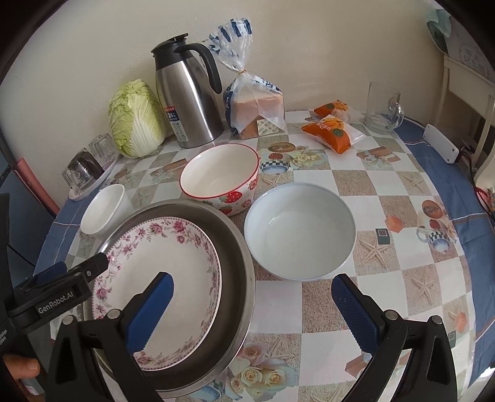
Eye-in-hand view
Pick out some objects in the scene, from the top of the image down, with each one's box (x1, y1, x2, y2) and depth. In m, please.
- bagged bread loaf: [204, 19, 286, 138], 0.321 m
- clear glass mug: [364, 82, 404, 133], 0.317 m
- orange snack package: [314, 100, 349, 118], 0.383 m
- orange snack package: [301, 115, 366, 154], 0.303 m
- clear glass mug: [89, 133, 119, 170], 0.468 m
- strawberry patterned bowl: [179, 143, 260, 216], 0.321 m
- small white bowl: [244, 182, 356, 281], 0.220 m
- small white bowl: [80, 184, 134, 237], 0.317 m
- stainless steel basin: [98, 199, 255, 398], 0.136 m
- white floral plate: [92, 217, 221, 370], 0.223 m

